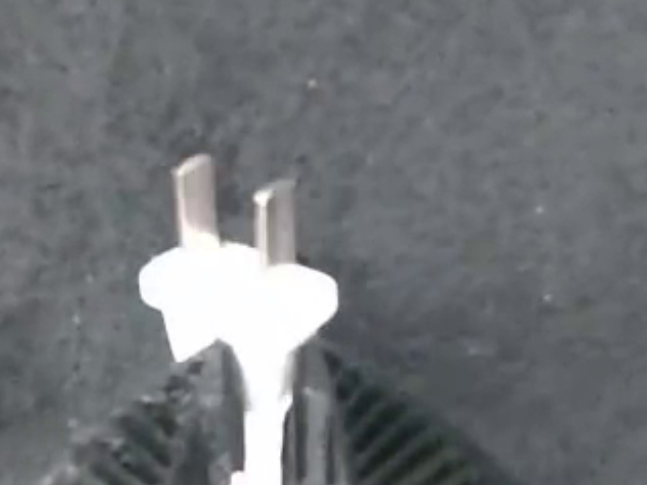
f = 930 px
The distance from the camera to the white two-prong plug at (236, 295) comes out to 11.5 cm.
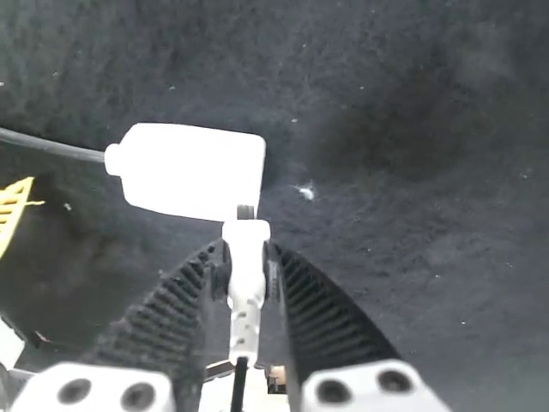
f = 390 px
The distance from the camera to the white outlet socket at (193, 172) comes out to 13.5 cm.
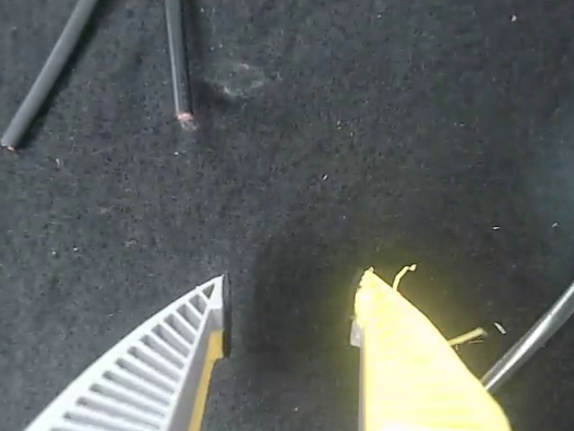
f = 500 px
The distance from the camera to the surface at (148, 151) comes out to 13.7 cm.
